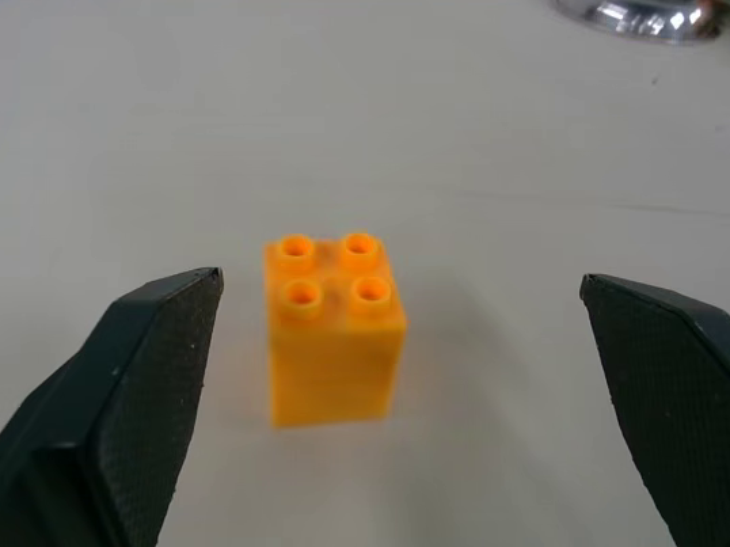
[request] What's the as-the-crow-flies distance from the cube at pixel (333, 331) to the spot at pixel (718, 392), in cm?
[reply] about 7.7 centimetres
[request] How far is the spot at pixel (358, 542) from the spot at pixel (658, 30), in cm?
[reply] about 50.9 centimetres
[request] Tell me the depth offset from the spot at pixel (586, 302) to the cube at pixel (333, 331). In cm, please.
[reply] about 2.2 centimetres
[request] The spot at pixel (358, 542) — depth, in cm?
[reply] about 11.4 centimetres
[request] the depth at the spot at pixel (121, 326), in cm?
[reply] about 7.0 centimetres
[request] How far back from the lens is the spot at pixel (149, 534), in cm?
[reply] about 7.0 centimetres
